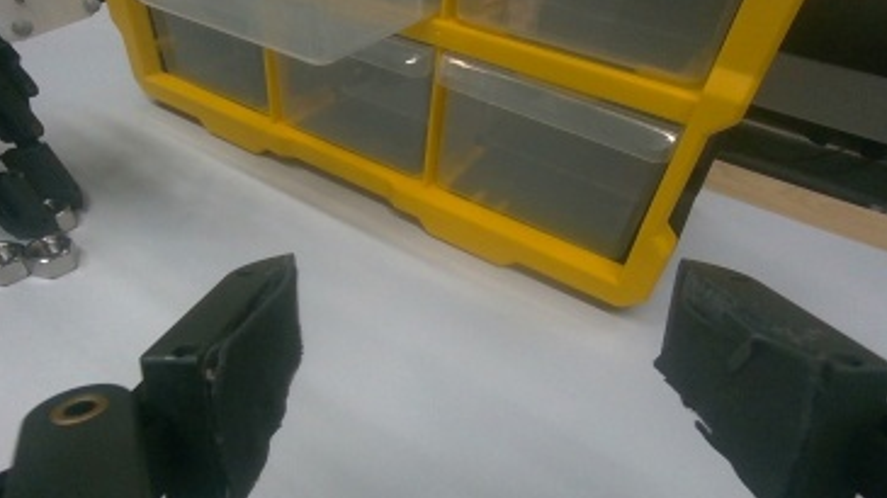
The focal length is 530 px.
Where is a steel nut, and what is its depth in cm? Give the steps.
Position in the image: (52, 256)
Opposite edges: (51, 236), (51, 278)
Size in the image = 278 - 236 = 42 px
Physical size ≈ 2.2 cm
Distance from the camera = focal length · physical size / size in the image = 530 · 2.2 / 42 = 27.8 cm
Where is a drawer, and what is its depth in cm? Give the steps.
Position in the image: (557, 159)
Opposite edges: (444, 128), (652, 195)
Size in the image = √((652 - 444)² + (195 - 128)²) = 219 px
Physical size ≈ 11.2 cm
Distance from the camera = focal length · physical size / size in the image = 530 · 11.2 / 219 = 27.1 cm
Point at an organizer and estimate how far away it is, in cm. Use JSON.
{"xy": [521, 112], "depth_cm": 24.4}
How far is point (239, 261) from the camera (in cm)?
28.9
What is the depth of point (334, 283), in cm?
28.2
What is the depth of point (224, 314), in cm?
7.3
